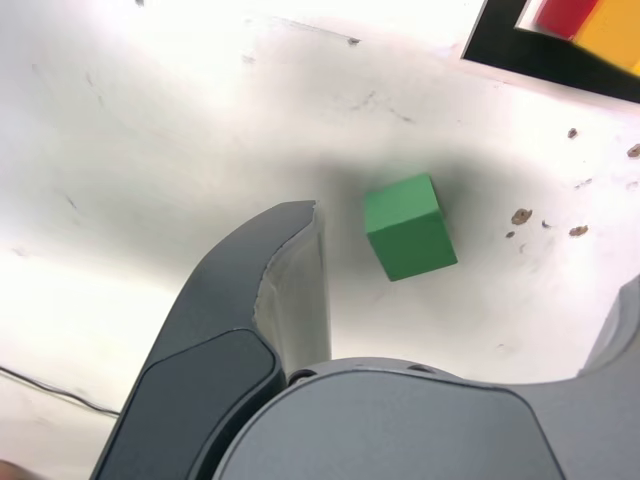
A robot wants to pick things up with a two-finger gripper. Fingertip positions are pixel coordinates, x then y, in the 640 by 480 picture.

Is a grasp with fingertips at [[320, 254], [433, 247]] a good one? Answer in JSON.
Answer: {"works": false, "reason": "slips"}

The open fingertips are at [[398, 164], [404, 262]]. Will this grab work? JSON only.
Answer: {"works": true}

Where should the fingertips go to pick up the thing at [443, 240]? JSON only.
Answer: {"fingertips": [[357, 232], [459, 199]]}

